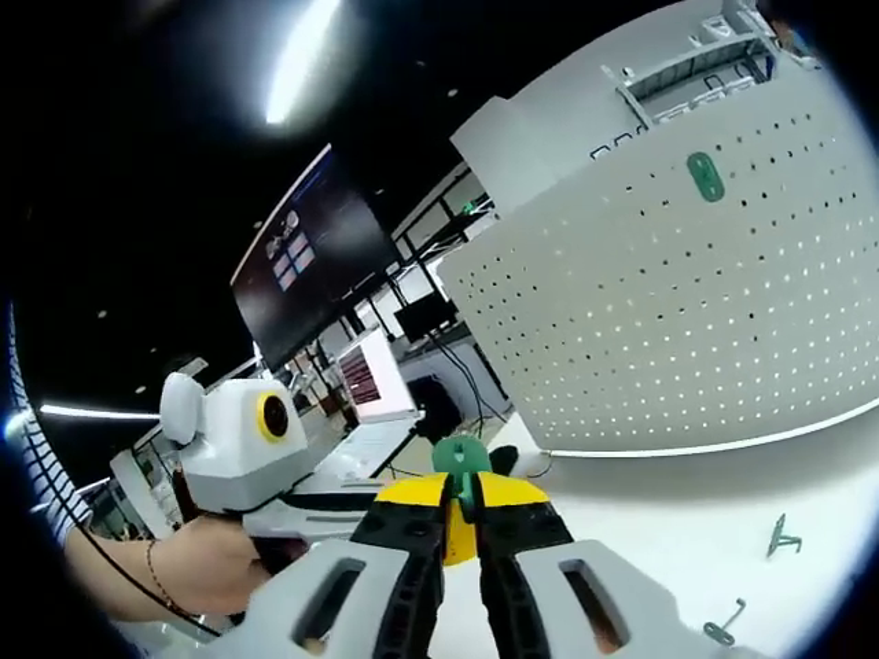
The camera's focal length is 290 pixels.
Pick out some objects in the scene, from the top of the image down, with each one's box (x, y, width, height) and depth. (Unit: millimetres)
large black television: [231, 147, 167, 222], 606 mm
black computer monitor: [394, 292, 62, 50], 2814 mm
silver laptop: [319, 328, 103, 150], 764 mm

